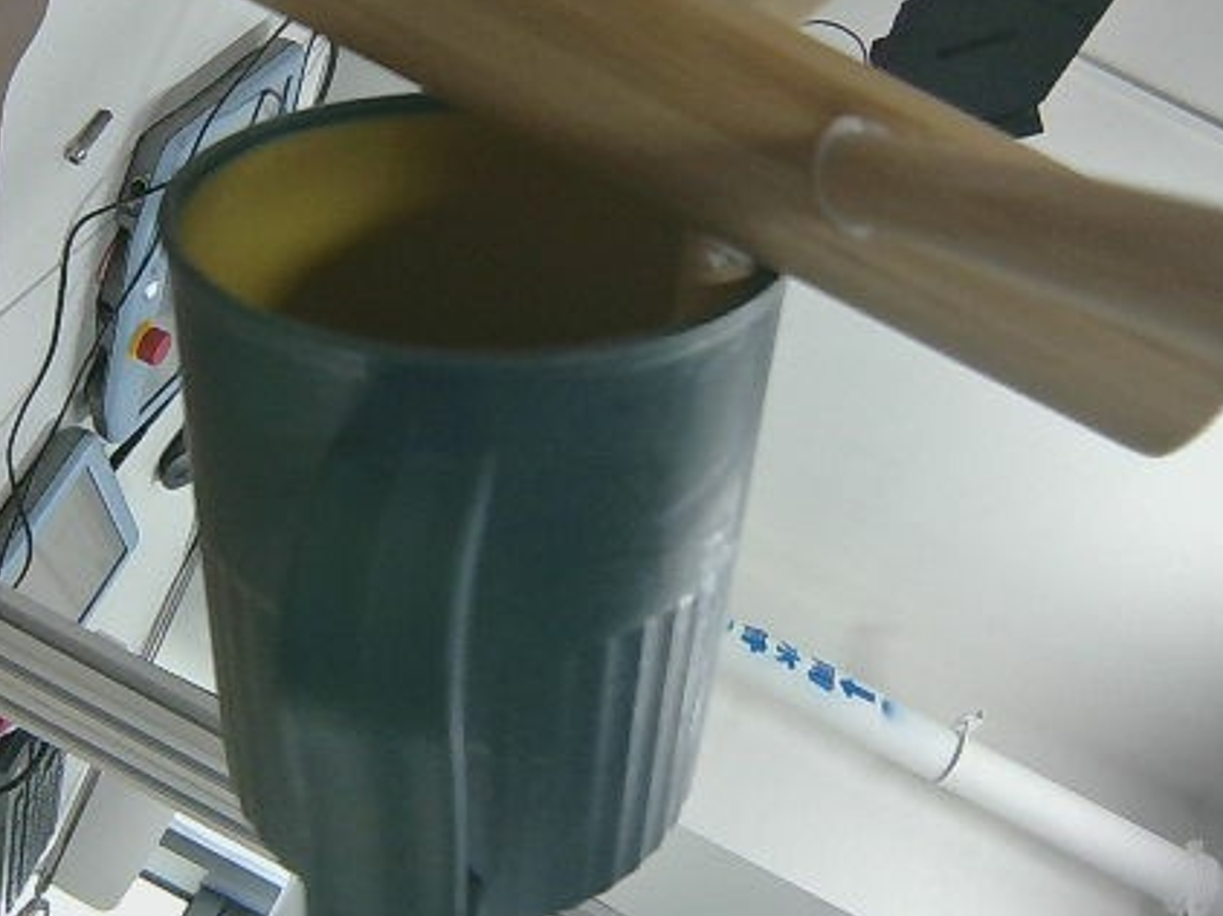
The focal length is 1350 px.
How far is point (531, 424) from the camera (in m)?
0.138
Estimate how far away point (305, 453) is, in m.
0.142
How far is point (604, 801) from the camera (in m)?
0.176
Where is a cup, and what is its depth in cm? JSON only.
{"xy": [473, 418], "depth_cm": 13.6}
